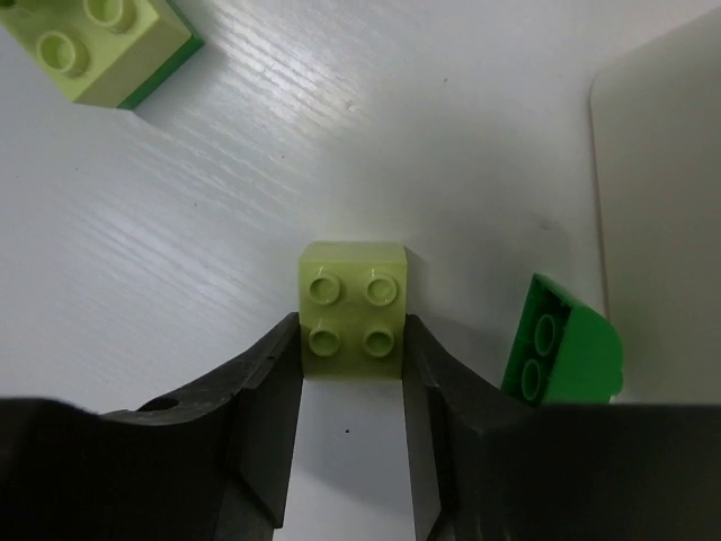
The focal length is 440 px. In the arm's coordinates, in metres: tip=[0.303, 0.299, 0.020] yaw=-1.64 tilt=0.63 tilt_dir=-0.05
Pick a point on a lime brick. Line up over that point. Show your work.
Lime brick: pixel (352, 282)
Spot straight below the gripper: (353, 324)
Offset right in the picture ≈ 0.001 m
Offset up in the picture ≈ 0.019 m
Picture right, in the arm's axes = (cos(yaw), sin(yaw)) = (cos(-1.64), sin(-1.64)) = (-0.069, -0.998)
Picture up, in the arm's axes = (-sin(yaw), cos(yaw)) = (0.998, -0.069)
Move = offset right * picture right + offset up * picture up = 0.001 * (-0.069, -0.998) + 0.019 * (0.998, -0.069) = (0.019, -0.002) m
Target = tip + move = (0.303, 0.299) + (0.019, -0.002) = (0.322, 0.297) m
Distance to move = sqrt(0.019^2 + (-0.002)^2) = 0.019 m
Lined up before the move (within 0.02 m)? 0.019 < 0.02, so yes
